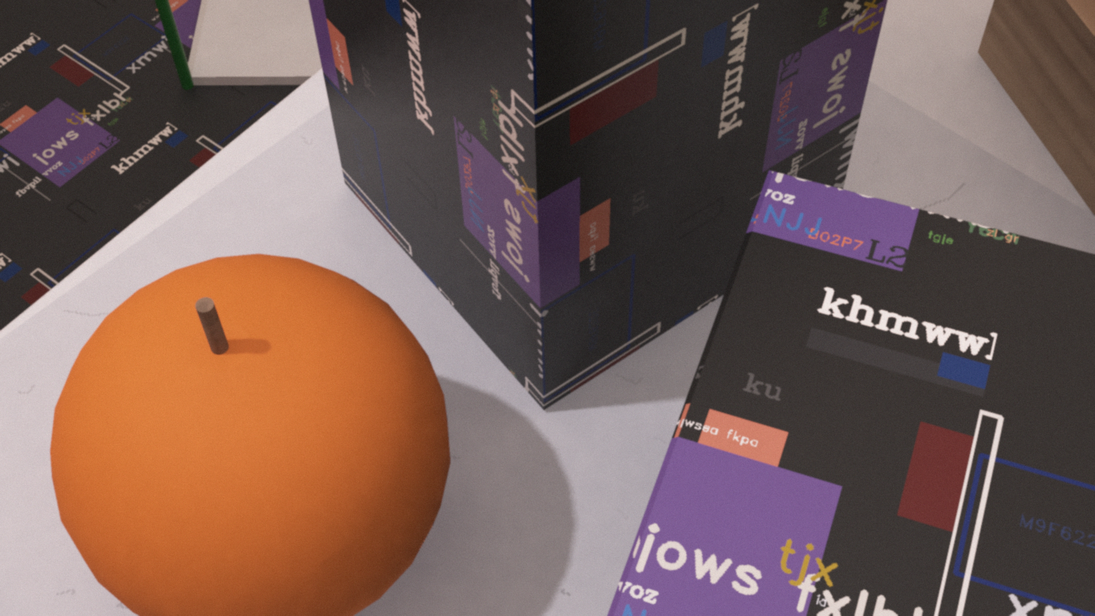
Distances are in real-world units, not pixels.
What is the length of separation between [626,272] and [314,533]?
0.239 ft

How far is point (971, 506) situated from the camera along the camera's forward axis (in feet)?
0.56

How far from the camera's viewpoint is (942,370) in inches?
7.10

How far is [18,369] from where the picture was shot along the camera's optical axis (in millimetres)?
263

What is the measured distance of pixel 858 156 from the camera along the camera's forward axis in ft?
0.95

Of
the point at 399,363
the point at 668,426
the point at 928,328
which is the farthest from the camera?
the point at 668,426

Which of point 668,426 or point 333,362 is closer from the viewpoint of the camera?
point 333,362

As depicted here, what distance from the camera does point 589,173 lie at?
0.696ft

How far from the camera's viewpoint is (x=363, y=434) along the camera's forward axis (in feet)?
0.65

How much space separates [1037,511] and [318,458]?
0.304ft

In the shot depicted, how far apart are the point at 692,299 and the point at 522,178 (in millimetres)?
64

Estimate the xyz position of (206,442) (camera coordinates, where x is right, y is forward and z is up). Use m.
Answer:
(-0.046, 0.193, -0.018)

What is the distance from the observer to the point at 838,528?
0.17 m

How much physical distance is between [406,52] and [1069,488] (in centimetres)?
11.6

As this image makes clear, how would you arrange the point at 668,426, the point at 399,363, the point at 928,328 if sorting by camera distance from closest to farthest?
the point at 928,328 → the point at 399,363 → the point at 668,426

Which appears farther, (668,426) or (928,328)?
(668,426)

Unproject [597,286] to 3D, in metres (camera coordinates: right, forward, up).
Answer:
(0.008, 0.237, 0.004)

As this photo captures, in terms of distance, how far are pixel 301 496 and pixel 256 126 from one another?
0.409 feet

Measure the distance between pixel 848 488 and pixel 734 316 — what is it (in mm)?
28

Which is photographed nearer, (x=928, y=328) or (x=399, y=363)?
(x=928, y=328)

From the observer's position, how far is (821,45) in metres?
0.23

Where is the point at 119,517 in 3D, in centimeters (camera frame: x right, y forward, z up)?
(-5.8, 19.5, -2.9)

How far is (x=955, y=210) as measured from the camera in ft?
0.93
